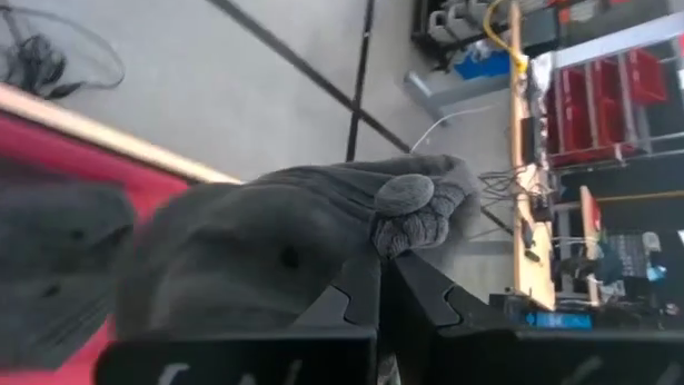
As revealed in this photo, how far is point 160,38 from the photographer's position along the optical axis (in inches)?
54.18

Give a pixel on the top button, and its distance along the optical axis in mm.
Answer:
(405,196), 101 mm

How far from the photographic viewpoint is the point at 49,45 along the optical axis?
110.0 centimetres

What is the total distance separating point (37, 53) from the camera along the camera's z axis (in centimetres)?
107.5

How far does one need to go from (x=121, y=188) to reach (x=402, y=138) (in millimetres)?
2512

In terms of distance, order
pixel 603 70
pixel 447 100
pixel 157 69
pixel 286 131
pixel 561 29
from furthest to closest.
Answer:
1. pixel 603 70
2. pixel 447 100
3. pixel 561 29
4. pixel 286 131
5. pixel 157 69

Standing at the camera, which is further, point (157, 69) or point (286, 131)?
point (286, 131)

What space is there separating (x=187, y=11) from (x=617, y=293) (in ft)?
15.848

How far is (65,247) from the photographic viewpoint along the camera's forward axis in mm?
286

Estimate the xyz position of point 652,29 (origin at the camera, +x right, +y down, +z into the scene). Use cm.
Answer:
(383.0, -201.2, 434.3)

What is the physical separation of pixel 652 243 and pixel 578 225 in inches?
32.69

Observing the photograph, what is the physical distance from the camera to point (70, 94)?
3.722ft

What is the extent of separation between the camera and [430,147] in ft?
10.036

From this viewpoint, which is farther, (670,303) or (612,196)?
(612,196)

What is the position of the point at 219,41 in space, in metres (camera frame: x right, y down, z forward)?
(-0.532, -0.655, 1.579)

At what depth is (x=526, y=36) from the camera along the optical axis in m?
2.389

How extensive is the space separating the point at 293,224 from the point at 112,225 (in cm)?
27.7

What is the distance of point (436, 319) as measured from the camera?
62 millimetres
